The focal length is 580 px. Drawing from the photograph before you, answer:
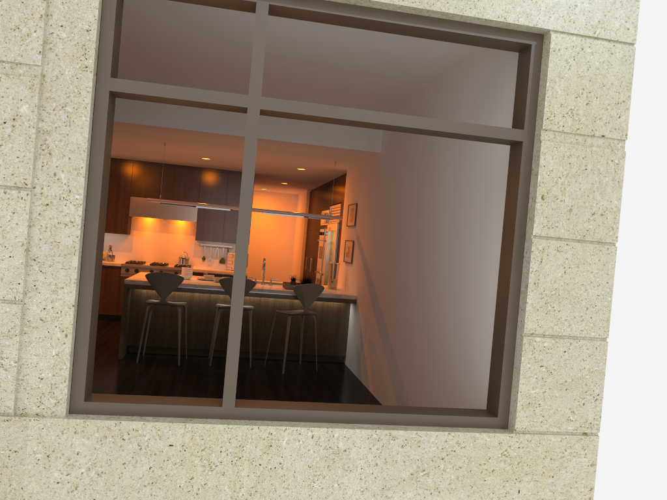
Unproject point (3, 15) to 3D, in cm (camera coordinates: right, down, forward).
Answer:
(-153, -109, 268)

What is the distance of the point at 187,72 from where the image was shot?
538 cm

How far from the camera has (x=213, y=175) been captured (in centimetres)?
962

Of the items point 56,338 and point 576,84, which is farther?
point 576,84

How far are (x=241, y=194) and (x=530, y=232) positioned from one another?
1.57m

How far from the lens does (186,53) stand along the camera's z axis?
478 centimetres

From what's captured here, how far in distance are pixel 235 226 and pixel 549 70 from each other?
23.6ft

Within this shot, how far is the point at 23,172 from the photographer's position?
271cm

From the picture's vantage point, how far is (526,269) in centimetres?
317

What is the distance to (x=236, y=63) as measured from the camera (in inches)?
195

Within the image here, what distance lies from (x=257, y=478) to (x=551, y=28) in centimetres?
283

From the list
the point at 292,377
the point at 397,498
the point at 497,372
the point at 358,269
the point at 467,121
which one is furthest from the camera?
the point at 358,269

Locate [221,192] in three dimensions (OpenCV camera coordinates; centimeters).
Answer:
(-188, -96, 965)

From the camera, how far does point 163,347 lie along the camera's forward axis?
705 cm

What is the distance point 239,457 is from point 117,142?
5761 millimetres

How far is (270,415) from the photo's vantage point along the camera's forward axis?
9.86 ft

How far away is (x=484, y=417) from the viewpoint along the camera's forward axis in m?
3.20

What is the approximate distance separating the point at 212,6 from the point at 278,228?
421 inches

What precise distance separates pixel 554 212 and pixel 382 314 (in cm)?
295

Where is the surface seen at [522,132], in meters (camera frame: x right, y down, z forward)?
(1.04, -0.65, 3.19)

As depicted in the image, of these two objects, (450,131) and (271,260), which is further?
(271,260)

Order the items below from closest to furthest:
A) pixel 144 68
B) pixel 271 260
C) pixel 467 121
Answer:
pixel 467 121
pixel 144 68
pixel 271 260

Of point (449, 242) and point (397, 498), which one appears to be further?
point (449, 242)
